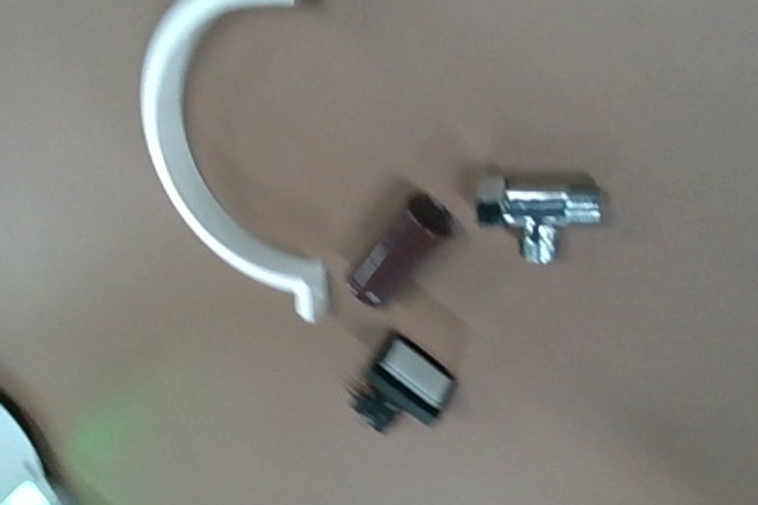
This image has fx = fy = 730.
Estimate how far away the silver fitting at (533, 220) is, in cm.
34.7
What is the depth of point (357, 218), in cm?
39.5
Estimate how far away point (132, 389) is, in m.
0.522
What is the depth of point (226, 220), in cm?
41.6
